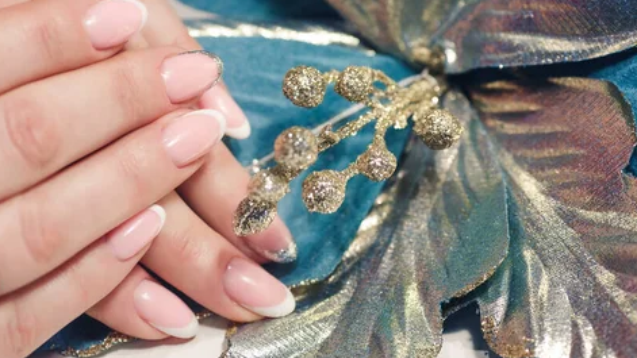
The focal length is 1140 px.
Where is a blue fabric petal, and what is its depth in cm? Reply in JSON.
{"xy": [267, 122], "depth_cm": 32.4}
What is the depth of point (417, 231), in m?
0.294
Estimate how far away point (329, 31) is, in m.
0.351
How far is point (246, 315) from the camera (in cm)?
28.8
